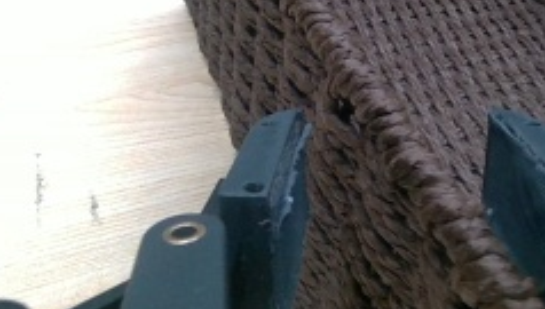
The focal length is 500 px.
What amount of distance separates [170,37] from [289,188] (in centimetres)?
24.9

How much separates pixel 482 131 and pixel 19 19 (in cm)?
27.7

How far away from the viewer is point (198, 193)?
233 millimetres

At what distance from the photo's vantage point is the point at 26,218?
0.223m

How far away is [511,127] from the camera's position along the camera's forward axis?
0.088 metres

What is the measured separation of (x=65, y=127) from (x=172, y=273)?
21.5 centimetres

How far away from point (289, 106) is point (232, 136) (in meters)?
0.105

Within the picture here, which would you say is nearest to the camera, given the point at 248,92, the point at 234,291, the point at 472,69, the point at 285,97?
the point at 234,291

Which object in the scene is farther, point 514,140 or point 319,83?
point 319,83

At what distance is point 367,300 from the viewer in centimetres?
11.4

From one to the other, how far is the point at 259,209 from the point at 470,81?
238 millimetres

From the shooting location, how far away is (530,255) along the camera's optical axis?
0.079 meters

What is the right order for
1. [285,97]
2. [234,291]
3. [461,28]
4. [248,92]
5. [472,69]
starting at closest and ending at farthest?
[234,291]
[285,97]
[248,92]
[472,69]
[461,28]

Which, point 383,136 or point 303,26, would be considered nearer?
point 383,136

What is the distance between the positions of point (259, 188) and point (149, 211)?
0.522ft

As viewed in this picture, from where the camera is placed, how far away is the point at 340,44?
9.7 centimetres

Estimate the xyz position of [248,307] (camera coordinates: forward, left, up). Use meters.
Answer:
(0.079, 0.003, -0.023)

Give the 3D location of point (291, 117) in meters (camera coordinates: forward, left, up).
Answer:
(0.098, -0.004, 0.007)

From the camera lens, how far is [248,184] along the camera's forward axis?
0.078m

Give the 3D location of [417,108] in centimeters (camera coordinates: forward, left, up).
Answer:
(26.3, -7.9, 2.5)

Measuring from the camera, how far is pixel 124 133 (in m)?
0.256

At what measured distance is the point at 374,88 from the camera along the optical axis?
8.9 cm
